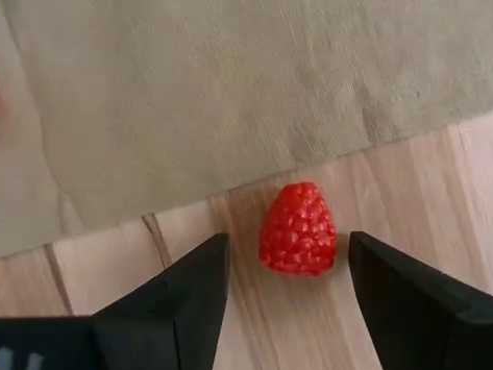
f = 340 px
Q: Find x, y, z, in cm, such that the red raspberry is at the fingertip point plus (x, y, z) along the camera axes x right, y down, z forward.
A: (0.1, -0.7, -1.1)
